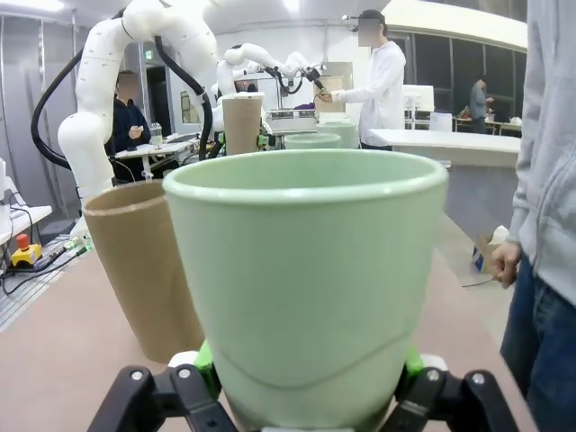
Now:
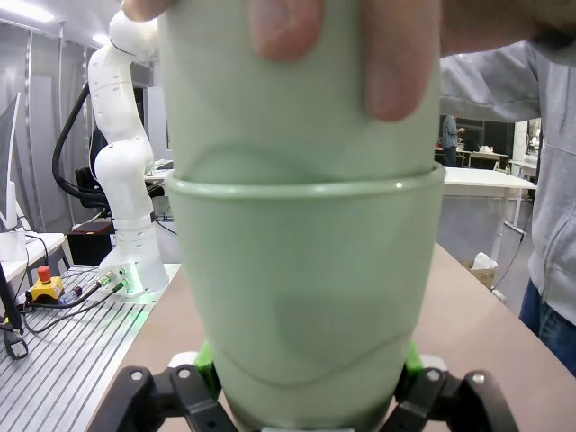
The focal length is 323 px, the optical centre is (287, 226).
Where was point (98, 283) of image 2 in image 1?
[64, 247]
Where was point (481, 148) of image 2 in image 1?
[512, 119]
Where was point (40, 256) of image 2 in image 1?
[24, 227]
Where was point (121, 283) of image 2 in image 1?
[84, 248]
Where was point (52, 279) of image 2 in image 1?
[30, 246]
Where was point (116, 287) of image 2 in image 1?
[80, 251]
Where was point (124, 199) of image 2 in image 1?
[84, 167]
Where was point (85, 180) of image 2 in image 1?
hidden
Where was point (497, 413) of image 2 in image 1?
on the gripper
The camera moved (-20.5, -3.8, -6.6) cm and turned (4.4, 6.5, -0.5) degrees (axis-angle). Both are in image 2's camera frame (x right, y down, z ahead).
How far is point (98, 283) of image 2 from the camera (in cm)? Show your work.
Match in image 1: (64, 247)
Lens distortion: too large to triangulate
Depth ≈ 71.8 cm
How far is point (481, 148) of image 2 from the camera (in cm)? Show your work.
Match in image 1: (512, 119)
Lens distortion: too large to triangulate
Depth ≈ 606.0 cm
